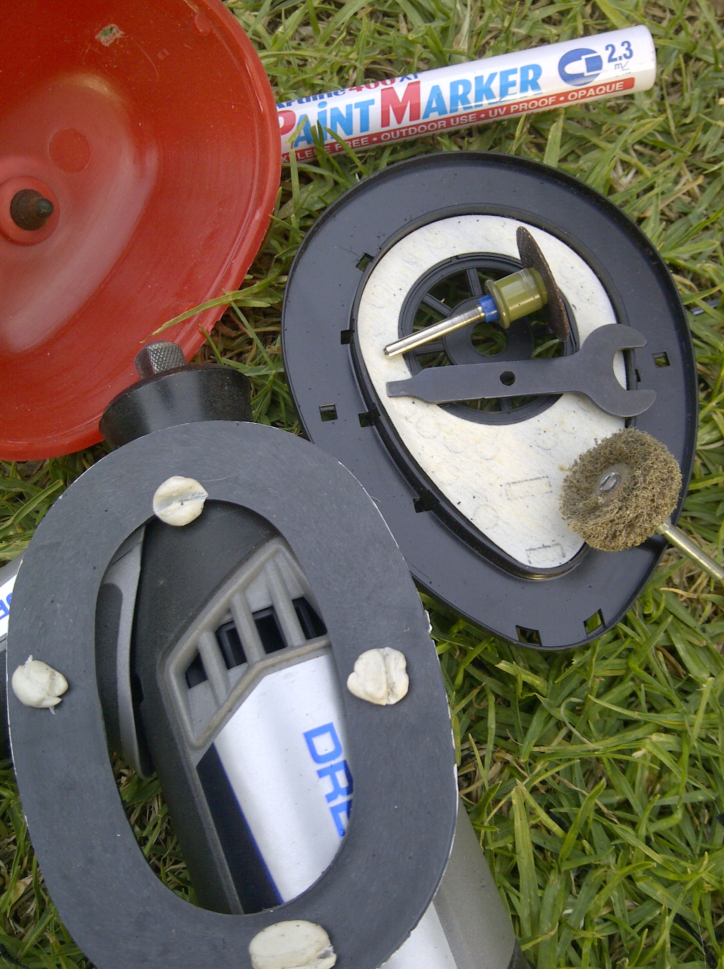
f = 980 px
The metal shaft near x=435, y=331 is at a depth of 245 mm.
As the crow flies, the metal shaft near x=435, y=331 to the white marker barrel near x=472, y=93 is 74 mm.
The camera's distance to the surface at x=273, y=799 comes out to 189 mm.
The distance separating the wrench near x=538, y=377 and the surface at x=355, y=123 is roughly 88 mm.
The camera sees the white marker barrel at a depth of 269 mm.
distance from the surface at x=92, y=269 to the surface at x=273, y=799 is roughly 149 mm
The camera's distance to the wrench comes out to 247 mm.
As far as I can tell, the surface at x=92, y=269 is 262 mm from the camera.
